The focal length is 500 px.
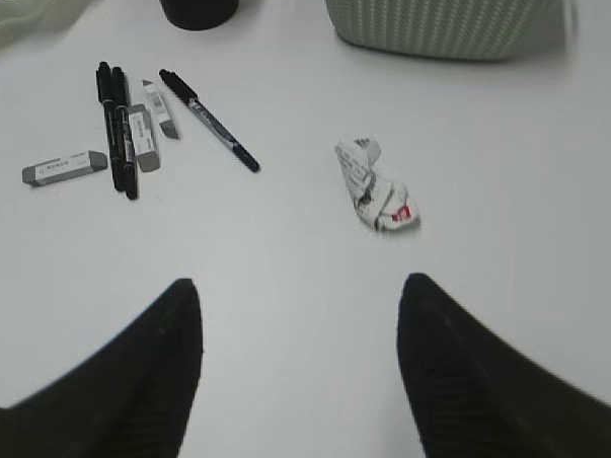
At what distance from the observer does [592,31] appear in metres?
0.450

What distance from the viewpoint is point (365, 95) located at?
16.87 inches

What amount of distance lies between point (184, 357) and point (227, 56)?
1.308 ft

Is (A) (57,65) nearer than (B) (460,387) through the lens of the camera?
No

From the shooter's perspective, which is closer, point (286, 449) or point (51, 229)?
point (286, 449)

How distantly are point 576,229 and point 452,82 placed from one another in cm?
16.0

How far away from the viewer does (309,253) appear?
1.196ft

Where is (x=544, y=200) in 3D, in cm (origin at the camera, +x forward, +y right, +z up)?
(37.5, 18.0, 2.2)

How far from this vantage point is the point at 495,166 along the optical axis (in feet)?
1.281

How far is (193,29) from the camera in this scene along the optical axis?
471 millimetres

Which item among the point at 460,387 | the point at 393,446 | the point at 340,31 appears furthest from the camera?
the point at 340,31

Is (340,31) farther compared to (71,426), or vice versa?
(340,31)

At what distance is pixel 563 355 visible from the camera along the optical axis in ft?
1.069

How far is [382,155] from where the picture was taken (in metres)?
0.400

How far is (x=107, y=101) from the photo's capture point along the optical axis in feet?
1.391

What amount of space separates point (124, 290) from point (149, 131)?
0.440 ft

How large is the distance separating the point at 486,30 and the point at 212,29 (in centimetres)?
24.8

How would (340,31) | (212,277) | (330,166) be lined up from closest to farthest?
(212,277)
(330,166)
(340,31)

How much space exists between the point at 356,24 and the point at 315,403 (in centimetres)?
30.6

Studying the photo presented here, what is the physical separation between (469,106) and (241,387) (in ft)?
0.946

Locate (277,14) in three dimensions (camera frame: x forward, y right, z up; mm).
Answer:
(477, -27, 208)

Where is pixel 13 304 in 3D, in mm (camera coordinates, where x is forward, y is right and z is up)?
(358, -207, -53)

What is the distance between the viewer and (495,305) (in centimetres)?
34.2
